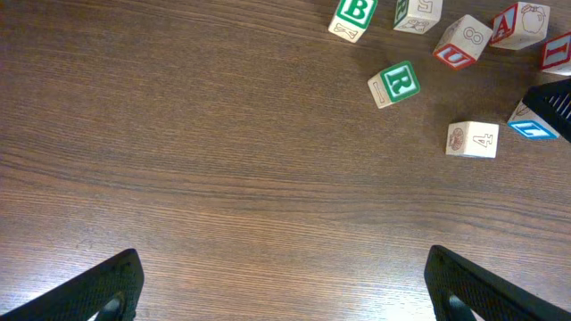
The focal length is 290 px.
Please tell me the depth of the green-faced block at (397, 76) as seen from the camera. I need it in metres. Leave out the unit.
0.252
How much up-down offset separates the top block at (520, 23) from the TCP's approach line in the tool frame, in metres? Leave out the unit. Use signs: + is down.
-0.070
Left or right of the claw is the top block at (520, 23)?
right
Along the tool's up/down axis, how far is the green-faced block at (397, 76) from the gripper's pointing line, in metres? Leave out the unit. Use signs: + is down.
-0.028
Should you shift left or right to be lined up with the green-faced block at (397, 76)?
right
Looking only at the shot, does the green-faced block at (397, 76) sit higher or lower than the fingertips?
higher
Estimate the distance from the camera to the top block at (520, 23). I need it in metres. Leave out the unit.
0.258
